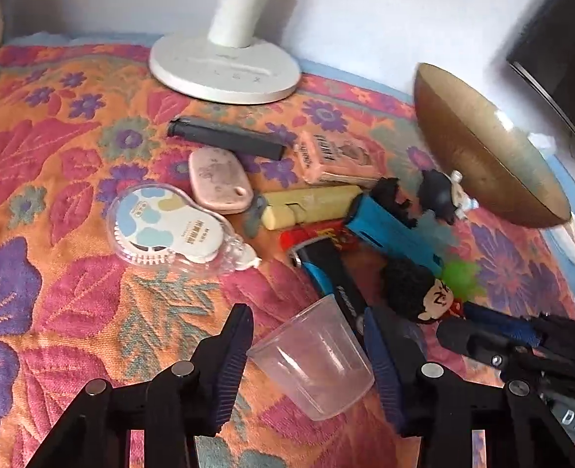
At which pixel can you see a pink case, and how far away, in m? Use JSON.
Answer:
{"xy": [220, 181], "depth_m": 0.170}

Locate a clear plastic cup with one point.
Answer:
(317, 363)

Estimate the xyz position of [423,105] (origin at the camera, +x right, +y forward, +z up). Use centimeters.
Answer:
(13.4, 26.2, 13.0)

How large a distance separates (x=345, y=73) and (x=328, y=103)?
11.4 centimetres

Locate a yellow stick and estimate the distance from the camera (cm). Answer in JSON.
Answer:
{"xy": [309, 205], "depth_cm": 18.1}

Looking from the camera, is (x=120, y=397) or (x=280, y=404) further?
(x=280, y=404)

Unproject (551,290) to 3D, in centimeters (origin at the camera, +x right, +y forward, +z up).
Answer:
(31.0, 25.1, -6.8)

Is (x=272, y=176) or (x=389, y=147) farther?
(x=389, y=147)

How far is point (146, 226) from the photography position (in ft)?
0.44

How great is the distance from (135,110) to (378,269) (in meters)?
0.21

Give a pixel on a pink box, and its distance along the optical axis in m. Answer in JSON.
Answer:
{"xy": [334, 156], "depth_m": 0.208}

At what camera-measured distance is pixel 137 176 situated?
165mm

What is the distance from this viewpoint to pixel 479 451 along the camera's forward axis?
123mm

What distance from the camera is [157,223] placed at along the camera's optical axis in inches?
5.36

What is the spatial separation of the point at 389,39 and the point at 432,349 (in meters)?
0.42

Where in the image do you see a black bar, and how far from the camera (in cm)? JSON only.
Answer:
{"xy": [225, 136], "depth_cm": 19.2}

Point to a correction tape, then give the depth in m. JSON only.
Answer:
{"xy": [171, 224], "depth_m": 0.139}

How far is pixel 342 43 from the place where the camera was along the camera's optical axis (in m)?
0.37

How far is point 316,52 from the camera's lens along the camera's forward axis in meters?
0.38

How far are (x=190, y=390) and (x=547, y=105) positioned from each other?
0.80 metres

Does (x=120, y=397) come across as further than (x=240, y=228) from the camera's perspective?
No

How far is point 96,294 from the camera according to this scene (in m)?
0.12

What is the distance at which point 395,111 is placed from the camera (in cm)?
34.1
